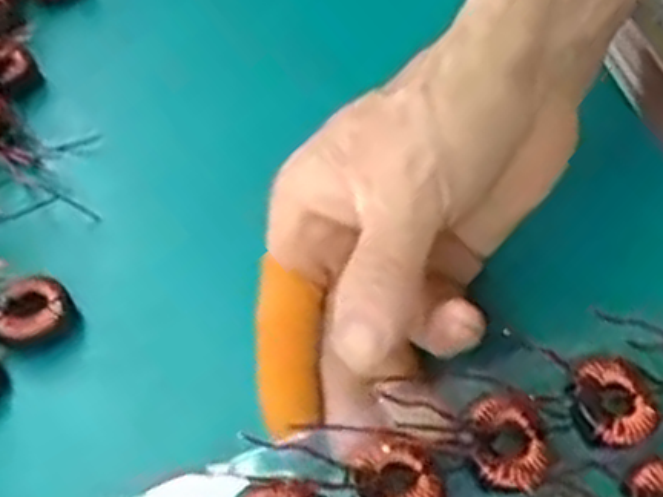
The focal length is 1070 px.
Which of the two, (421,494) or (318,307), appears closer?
(421,494)

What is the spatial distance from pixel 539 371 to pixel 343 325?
59mm

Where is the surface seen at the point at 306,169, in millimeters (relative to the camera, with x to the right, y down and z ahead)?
(-7, -24, 330)

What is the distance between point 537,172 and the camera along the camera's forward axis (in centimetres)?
34.2

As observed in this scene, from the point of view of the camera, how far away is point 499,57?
326 mm

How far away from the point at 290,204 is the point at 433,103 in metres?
0.054

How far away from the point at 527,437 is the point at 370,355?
51 mm

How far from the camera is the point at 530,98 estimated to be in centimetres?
33.2

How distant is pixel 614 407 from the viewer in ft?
1.002

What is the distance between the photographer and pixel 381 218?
311 millimetres

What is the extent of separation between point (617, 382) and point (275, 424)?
10.5 cm

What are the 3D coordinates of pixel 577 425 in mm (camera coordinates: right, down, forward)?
(71, 51, 304)

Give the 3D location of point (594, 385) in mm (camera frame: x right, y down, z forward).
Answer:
(76, 40, 305)

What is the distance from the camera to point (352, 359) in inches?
12.32

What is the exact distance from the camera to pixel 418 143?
1.017ft

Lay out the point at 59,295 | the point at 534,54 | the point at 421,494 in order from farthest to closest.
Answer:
the point at 59,295
the point at 534,54
the point at 421,494

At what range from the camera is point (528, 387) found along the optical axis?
0.309 m

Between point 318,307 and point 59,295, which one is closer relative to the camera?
point 318,307

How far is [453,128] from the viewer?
1.023 feet

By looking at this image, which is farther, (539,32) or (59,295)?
(59,295)

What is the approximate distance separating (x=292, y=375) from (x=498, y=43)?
0.121 m

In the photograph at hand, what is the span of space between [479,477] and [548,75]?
0.129 m

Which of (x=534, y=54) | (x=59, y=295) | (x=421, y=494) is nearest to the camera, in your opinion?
(x=421, y=494)
